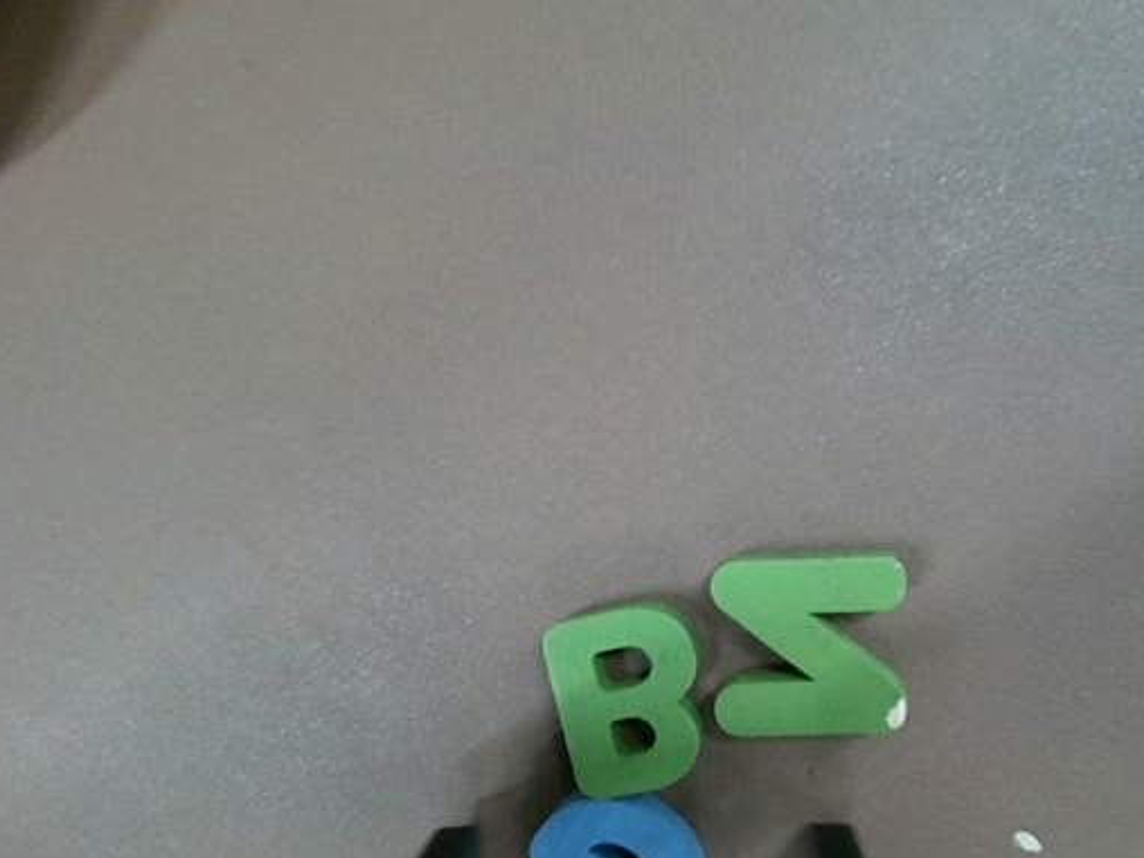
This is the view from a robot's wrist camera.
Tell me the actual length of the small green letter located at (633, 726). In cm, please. Around 3.1 cm, longest side.
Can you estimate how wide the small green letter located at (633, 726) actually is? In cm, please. Probably around 2.2 cm.
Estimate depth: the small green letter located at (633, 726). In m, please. It's about 0.152 m away.
